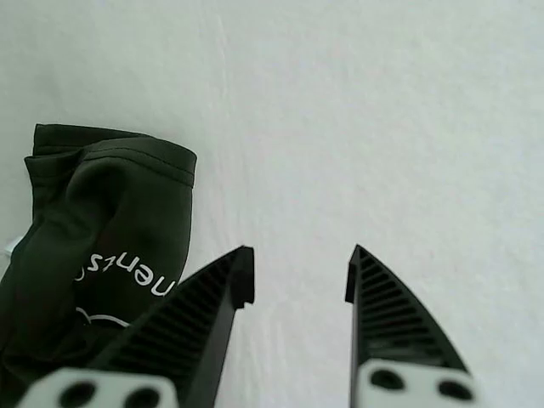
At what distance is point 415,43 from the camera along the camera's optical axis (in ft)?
0.706

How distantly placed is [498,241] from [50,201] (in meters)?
0.264

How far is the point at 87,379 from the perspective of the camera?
2.89 inches

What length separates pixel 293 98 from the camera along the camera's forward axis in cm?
22.5

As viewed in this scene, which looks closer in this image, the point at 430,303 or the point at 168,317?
the point at 168,317

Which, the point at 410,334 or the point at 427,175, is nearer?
the point at 410,334

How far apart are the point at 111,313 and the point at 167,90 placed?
140mm

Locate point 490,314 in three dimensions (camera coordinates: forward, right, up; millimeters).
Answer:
(224, 127, -64)

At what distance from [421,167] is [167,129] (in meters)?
0.152

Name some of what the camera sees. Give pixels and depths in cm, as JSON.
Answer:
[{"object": "black shirt", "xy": [93, 220], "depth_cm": 21.1}]

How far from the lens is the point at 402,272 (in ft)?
0.748

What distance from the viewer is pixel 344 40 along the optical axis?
219mm

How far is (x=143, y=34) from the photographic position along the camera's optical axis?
23.2cm

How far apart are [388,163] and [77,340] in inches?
8.33

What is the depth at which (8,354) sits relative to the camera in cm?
21.8

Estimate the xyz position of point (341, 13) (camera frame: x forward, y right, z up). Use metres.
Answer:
(0.218, 0.039, 0.108)

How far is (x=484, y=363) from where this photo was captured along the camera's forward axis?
0.227 m
